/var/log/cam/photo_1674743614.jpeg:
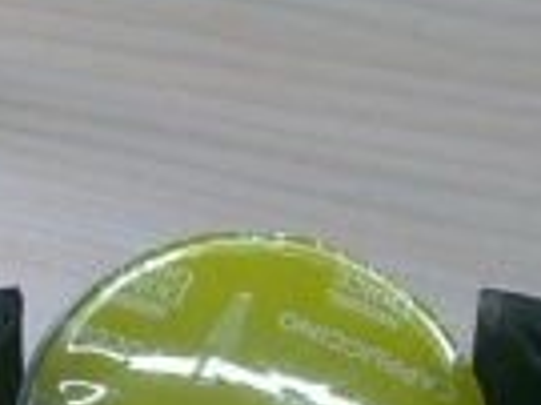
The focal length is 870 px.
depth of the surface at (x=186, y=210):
0.186 m
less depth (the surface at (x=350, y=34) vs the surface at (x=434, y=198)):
the surface at (x=434, y=198)
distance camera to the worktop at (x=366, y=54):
0.220 m
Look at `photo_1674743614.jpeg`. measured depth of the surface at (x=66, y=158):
0.192 m
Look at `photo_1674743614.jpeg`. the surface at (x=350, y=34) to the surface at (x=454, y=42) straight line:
0.025 m
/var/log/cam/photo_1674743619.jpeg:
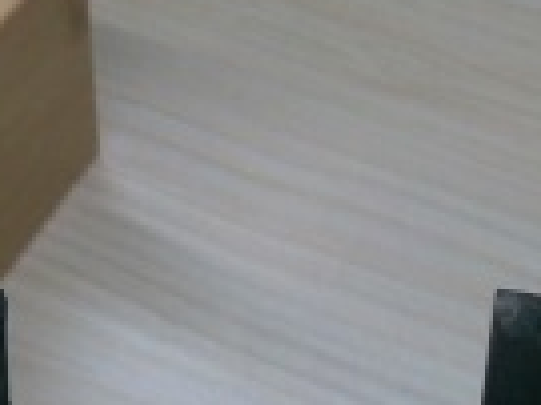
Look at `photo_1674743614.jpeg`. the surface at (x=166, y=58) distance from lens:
0.214 m
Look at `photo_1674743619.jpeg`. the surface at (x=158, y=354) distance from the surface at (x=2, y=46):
0.086 m
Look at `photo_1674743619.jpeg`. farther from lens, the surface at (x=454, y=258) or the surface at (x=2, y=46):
the surface at (x=454, y=258)
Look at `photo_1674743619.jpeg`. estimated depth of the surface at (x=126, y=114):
0.279 m
